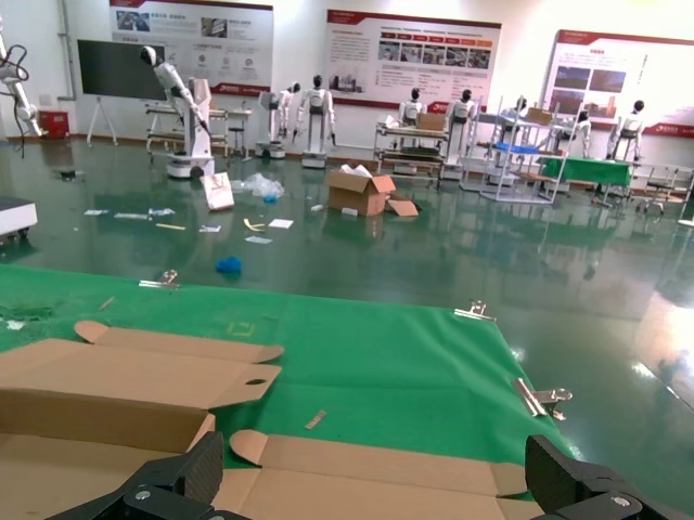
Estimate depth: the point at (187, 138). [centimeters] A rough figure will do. 504 cm
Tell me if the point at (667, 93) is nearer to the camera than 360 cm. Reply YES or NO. NO
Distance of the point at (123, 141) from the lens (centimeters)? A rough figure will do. 640 cm
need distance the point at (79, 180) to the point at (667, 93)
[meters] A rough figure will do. 7.24 m
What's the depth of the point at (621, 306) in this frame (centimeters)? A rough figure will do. 274 cm
